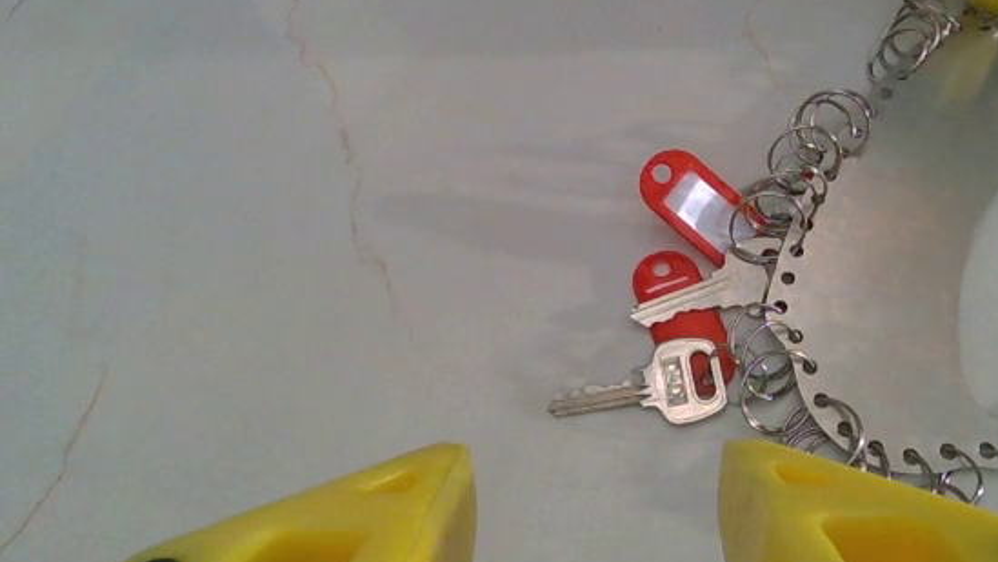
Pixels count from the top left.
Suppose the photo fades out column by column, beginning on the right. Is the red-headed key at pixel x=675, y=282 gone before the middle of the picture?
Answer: yes
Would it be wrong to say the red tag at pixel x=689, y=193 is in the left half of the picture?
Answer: yes
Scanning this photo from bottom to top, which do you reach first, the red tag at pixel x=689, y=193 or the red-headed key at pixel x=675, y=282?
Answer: the red-headed key
